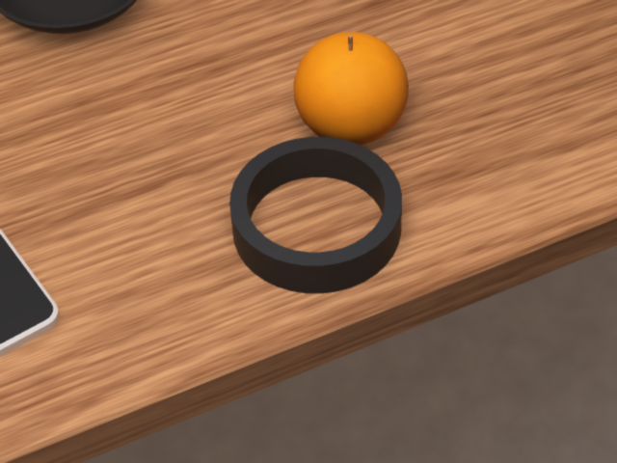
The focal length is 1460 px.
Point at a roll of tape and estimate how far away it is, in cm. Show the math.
Position in the image: (316, 264)
Edges: (230, 215), (401, 215)
Size in pixels = 401 − 230 = 171 px
Actual size ≈ 9.3 cm
Depth = focal length × actual size ÷ size in pixels = 1460 × 9.3 ÷ 171 = 79.4 cm
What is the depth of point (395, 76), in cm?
82.5
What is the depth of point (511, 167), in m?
0.845
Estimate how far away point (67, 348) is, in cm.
77.0
